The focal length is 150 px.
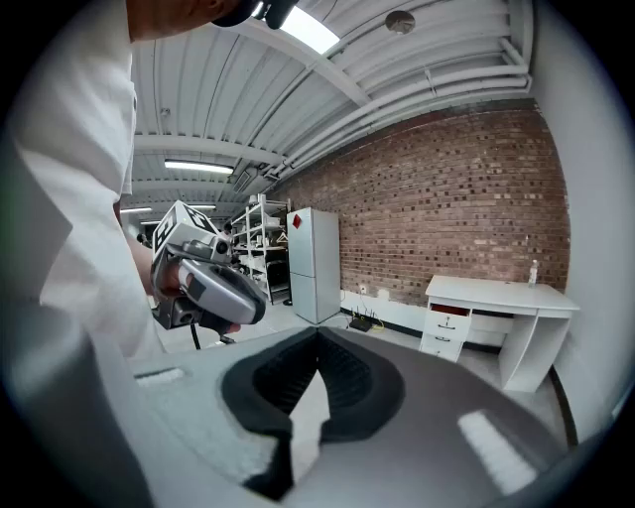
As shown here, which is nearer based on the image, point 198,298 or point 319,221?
point 198,298

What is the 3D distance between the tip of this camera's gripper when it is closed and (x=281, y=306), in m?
2.728

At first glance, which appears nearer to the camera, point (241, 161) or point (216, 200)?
point (241, 161)

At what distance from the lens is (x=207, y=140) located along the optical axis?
1788 mm

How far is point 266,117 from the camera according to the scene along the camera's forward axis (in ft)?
5.393

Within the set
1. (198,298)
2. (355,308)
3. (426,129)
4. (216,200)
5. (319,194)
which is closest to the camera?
(198,298)

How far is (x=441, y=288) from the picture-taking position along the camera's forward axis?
980 millimetres

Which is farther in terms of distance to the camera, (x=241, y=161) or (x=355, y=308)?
(x=241, y=161)

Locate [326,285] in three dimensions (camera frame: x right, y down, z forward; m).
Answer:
(0.119, 0.456, 1.997)

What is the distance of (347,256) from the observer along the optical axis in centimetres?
214.3

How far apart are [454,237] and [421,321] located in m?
0.994

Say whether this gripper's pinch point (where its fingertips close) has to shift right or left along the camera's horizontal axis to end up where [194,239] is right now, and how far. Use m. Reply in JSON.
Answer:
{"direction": "left", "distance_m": 0.151}

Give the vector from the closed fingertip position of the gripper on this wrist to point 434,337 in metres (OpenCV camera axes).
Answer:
(0.920, 0.627, 0.802)

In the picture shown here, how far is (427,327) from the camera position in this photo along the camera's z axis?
2.783 feet

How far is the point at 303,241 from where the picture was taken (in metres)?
1.887

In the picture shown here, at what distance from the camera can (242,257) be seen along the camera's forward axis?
374.2 centimetres

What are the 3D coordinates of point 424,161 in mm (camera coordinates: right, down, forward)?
(1143, -977, 1271)

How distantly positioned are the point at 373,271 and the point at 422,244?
68.5cm

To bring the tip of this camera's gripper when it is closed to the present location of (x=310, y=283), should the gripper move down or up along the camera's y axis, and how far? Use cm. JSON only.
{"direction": "down", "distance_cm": 35.1}

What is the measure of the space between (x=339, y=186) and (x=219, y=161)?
100.86 inches

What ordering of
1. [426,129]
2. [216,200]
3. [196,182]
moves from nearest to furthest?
[426,129], [196,182], [216,200]

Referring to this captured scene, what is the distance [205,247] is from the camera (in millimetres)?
170

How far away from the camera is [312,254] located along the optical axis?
1806 millimetres

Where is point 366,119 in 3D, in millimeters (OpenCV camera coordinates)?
(570, -1557, 1379)

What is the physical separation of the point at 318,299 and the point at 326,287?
0.661 ft

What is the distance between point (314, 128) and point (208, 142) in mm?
1755

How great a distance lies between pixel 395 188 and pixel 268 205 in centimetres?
220.0
